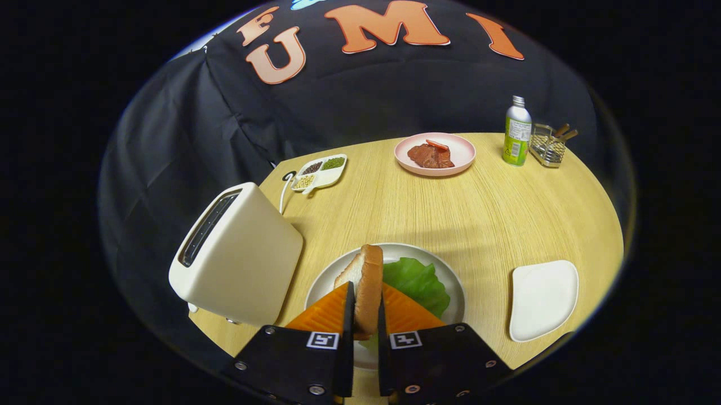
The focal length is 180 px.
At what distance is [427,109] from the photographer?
52.9cm

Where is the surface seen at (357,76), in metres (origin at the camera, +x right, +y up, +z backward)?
(-0.028, 0.533, -0.479)

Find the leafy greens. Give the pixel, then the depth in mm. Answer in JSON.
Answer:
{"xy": [417, 281], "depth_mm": 190}

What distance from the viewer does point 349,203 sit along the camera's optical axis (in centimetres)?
38.3

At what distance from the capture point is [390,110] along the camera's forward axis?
1.874 feet

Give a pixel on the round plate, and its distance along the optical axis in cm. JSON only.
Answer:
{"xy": [453, 281], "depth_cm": 18.7}

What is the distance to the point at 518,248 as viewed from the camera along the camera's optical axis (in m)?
0.201

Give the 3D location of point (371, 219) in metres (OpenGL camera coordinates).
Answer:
(0.011, -0.020, -0.332)

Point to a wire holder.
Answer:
(548, 146)

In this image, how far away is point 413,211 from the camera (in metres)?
0.320

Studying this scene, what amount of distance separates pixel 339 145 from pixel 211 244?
723mm

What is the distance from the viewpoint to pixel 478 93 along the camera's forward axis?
409 millimetres

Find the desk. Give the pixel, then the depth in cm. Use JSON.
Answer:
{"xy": [489, 214], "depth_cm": 26.6}

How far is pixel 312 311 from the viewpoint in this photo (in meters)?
0.093

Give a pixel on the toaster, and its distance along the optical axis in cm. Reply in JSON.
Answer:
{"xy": [239, 253], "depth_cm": 17.6}

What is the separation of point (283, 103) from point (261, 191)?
2.279 feet

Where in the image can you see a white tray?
(543, 298)

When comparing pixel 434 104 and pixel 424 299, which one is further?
pixel 434 104

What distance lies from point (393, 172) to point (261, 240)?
0.331m

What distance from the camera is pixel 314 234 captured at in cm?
34.0

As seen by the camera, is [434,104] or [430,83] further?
[434,104]

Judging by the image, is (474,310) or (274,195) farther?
(274,195)

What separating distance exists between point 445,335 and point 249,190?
0.845 ft
